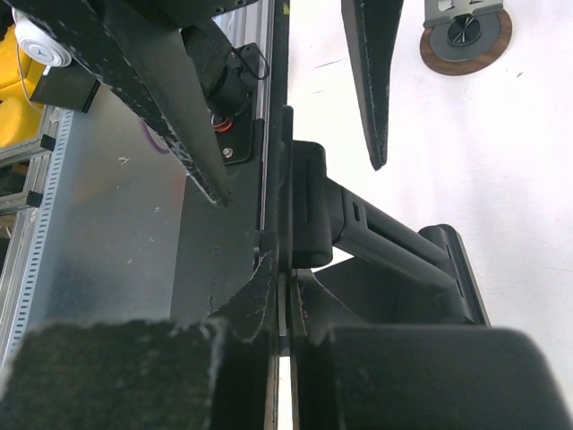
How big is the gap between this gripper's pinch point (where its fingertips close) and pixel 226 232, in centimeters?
32.6

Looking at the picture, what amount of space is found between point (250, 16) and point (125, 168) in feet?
1.075

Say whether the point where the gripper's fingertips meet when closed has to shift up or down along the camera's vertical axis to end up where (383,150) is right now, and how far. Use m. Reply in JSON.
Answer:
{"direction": "up", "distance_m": 0.044}

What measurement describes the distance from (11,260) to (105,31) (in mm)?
776

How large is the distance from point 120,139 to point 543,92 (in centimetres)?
62.9

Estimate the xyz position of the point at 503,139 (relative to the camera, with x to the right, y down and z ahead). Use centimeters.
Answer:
(21.9, -8.1, 35.1)

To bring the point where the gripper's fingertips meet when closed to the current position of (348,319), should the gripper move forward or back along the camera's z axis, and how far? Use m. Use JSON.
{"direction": "back", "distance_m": 0.069}

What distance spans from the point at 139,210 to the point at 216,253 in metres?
0.180

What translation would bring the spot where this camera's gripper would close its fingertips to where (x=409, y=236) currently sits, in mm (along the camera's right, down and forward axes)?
(56, -10, 6)

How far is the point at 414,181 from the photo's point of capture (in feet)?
1.244

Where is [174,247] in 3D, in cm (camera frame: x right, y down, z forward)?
(-16.2, 4.0, 50.0)

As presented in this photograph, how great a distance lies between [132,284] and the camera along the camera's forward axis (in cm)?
51.9

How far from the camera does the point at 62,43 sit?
0.322 feet

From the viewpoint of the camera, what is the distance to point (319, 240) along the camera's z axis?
0.353 feet

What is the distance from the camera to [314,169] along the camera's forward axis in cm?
12.1

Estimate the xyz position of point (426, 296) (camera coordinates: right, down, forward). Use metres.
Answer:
(0.065, 0.036, 0.163)

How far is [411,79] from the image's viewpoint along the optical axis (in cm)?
41.3

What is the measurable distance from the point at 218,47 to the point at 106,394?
0.444 meters

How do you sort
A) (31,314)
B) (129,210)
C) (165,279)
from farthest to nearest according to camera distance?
(31,314)
(129,210)
(165,279)

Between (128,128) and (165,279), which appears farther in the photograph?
(128,128)

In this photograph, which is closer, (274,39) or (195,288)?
(195,288)

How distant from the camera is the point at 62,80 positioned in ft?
2.465

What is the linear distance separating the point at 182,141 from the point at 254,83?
1.385ft

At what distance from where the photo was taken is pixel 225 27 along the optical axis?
1.889ft

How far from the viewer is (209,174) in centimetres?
13.5

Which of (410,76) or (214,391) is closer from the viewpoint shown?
(214,391)

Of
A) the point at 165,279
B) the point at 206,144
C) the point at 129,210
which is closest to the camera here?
the point at 206,144
